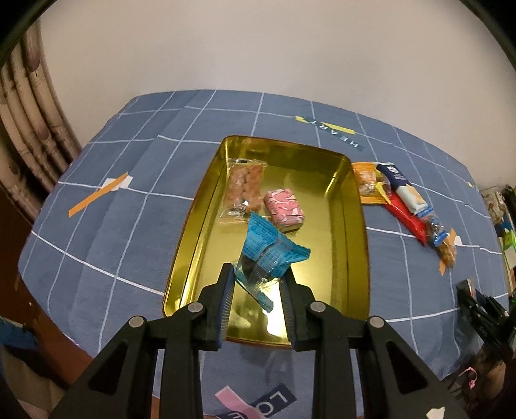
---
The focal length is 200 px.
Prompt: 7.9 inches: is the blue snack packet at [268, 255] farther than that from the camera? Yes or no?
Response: no

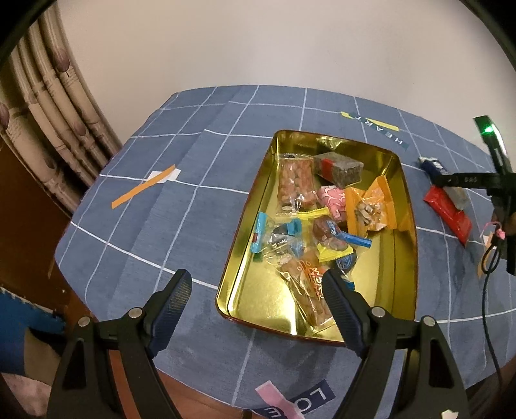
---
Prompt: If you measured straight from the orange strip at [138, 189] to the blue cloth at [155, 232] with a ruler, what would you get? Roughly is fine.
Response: roughly 4 inches

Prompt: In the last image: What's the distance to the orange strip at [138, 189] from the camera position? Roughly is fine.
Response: roughly 12 inches

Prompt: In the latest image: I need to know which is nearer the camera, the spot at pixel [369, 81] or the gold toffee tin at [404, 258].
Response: the gold toffee tin at [404, 258]

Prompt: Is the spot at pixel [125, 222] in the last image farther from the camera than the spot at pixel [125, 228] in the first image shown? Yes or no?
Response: yes

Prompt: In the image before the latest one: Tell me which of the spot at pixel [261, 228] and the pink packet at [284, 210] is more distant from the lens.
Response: the pink packet at [284, 210]

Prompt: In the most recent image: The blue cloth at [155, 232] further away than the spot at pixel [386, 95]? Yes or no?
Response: no

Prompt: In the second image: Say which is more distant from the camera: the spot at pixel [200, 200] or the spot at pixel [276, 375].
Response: the spot at pixel [200, 200]

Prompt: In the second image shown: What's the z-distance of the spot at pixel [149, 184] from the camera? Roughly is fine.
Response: roughly 12 inches

